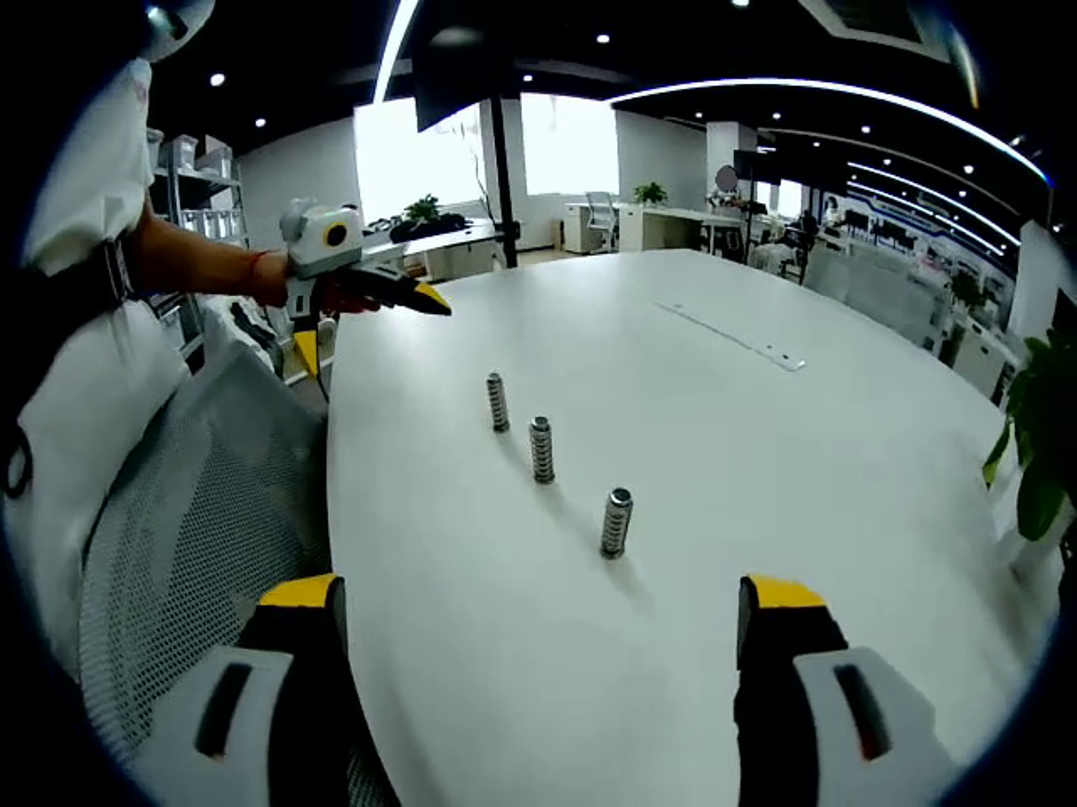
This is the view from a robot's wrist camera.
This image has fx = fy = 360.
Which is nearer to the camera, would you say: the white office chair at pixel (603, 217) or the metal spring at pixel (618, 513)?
metal spring

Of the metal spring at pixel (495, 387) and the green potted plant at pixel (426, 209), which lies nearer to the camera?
metal spring

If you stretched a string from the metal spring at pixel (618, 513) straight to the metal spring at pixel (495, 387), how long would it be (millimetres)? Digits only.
163

